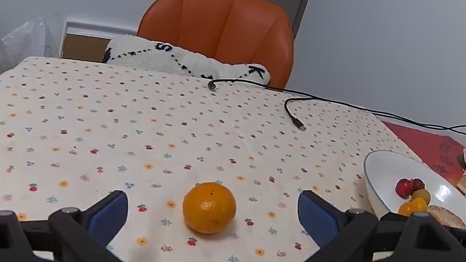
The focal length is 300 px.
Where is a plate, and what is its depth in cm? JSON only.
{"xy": [385, 168], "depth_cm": 34.0}
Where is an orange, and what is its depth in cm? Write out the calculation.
Pixel: (209, 206)
Endpoints: (182, 208), (235, 208)
Size in the image = 235 - 182 = 53 px
Actual size ≈ 3.8 cm
Distance from the camera = focal length × actual size / size in the image = 300 × 3.8 / 53 = 21.5 cm
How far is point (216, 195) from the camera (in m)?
0.207
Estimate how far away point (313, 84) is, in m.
1.595
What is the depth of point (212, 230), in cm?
20.0
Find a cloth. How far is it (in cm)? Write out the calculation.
Pixel: (127, 50)
Endpoints: (107, 47), (270, 75)
Size in the image = √((270 - 107)² + (75 - 47)²) = 165 px
Actual size ≈ 47.1 cm
Distance from the camera = focal length × actual size / size in the image = 300 × 47.1 / 165 = 85.6 cm
